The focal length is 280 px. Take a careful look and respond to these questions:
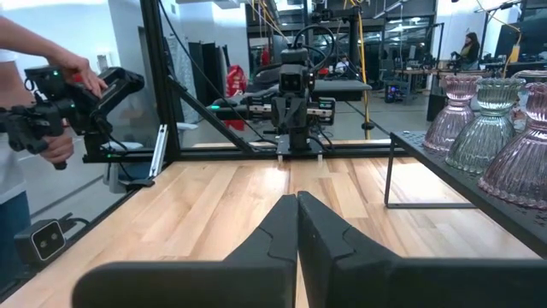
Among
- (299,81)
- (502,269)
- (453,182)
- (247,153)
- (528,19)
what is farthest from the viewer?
(528,19)

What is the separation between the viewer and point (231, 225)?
0.462 meters

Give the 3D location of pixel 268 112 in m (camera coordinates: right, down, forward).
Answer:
(-0.005, -0.093, 0.597)

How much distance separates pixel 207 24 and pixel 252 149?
11.102ft

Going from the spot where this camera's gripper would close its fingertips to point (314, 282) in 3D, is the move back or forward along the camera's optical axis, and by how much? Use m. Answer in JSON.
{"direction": "back", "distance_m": 0.030}

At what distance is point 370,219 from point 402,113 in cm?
372.7

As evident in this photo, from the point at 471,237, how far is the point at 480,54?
435.4 centimetres

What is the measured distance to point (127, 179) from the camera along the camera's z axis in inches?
29.07

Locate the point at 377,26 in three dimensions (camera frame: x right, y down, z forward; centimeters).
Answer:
(156.5, -191.7, 407.6)

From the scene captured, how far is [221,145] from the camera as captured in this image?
863mm

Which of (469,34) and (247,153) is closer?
(247,153)

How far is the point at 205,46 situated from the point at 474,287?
12.152 feet

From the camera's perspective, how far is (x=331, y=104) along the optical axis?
572 millimetres

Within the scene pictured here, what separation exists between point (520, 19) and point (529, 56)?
0.466 meters

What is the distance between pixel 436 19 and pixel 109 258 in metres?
4.889

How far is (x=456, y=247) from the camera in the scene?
38.2 centimetres

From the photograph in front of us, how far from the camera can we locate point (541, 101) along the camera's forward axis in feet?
0.704

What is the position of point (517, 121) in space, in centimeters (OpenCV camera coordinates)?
(25.2, -3.5, 28.2)

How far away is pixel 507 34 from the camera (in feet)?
11.455

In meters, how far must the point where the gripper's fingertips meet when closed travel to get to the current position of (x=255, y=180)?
0.535

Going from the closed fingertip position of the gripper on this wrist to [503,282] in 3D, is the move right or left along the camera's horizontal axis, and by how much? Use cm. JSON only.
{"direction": "right", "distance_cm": 2.0}

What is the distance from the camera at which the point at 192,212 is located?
1.670 feet

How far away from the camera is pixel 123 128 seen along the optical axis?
917 millimetres

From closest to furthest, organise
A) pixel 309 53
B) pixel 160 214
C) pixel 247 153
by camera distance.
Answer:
pixel 160 214, pixel 309 53, pixel 247 153

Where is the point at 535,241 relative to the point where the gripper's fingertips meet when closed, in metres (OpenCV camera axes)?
(0.165, 0.038, 0.074)

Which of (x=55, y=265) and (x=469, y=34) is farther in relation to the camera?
(x=469, y=34)

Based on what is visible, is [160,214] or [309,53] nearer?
[160,214]
